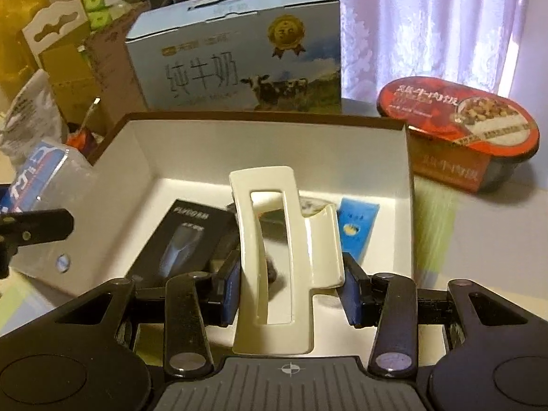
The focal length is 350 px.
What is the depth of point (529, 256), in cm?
32.5
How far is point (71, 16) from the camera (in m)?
1.155
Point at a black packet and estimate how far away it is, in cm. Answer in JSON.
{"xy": [192, 235], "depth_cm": 34.8}
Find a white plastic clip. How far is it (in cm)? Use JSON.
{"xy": [315, 256], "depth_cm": 12.7}
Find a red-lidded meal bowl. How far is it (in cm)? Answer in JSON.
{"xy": [469, 136], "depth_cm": 34.8}
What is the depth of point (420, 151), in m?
0.395
